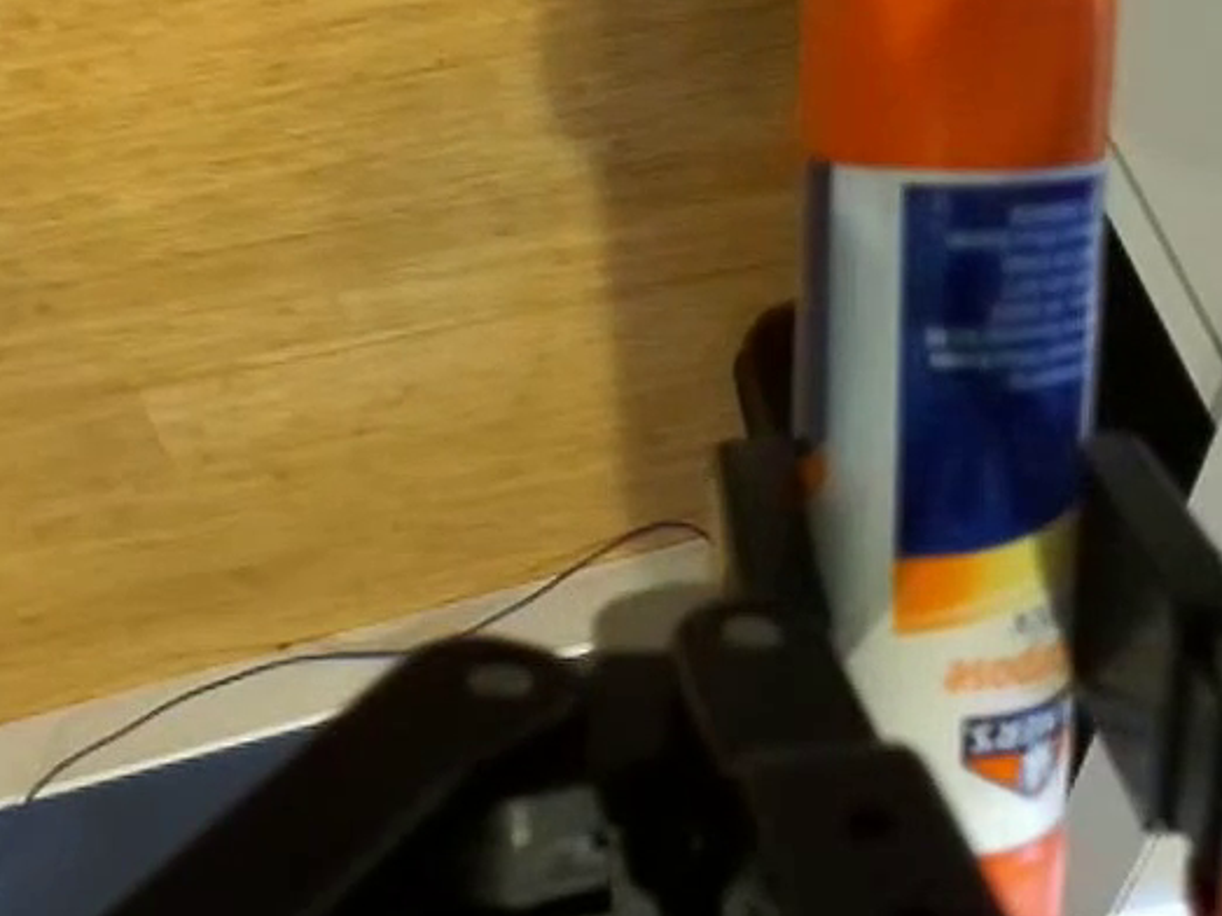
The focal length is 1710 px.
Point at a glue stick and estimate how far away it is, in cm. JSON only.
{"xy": [954, 52], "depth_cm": 14.1}
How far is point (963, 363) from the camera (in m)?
0.15
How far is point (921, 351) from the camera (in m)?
0.15
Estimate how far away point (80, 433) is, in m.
1.32
